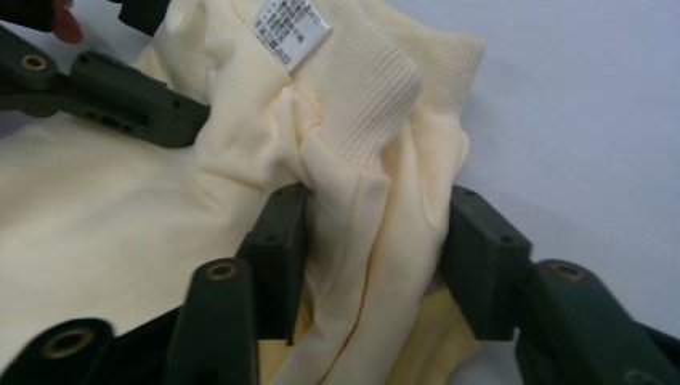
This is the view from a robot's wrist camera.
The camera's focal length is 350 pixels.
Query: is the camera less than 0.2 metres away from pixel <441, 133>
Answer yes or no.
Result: yes
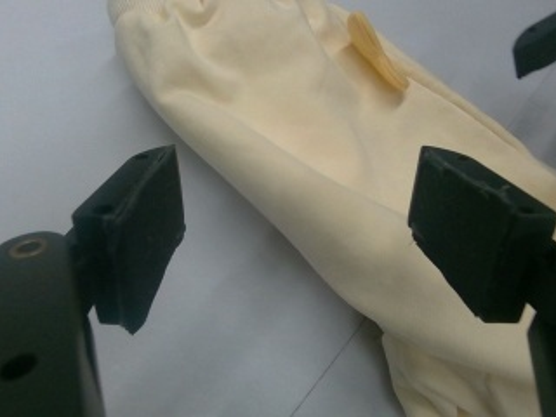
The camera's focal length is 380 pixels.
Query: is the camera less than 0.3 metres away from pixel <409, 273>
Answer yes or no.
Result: yes
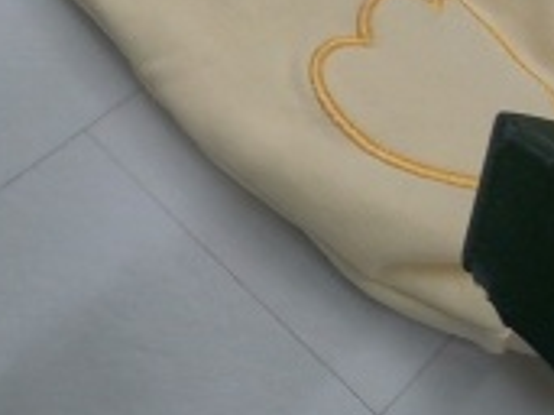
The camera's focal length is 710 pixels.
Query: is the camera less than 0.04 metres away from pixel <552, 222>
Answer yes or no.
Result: no
